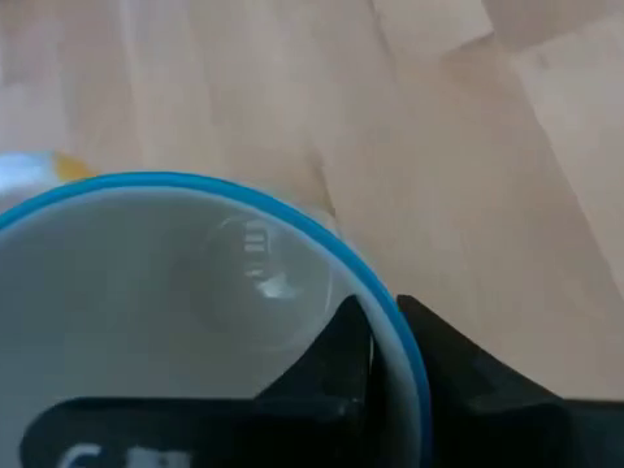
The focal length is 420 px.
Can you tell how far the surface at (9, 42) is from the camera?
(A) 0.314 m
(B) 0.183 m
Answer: A
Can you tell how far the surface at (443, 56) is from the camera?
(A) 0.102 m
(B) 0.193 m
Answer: B
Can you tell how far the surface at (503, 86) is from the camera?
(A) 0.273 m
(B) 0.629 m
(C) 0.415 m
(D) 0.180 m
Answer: D
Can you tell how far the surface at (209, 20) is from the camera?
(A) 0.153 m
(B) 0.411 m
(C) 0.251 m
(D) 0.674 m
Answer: C
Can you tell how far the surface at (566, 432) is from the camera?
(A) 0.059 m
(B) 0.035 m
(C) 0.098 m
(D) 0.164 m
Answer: B
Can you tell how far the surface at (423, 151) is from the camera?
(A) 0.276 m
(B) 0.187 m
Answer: B
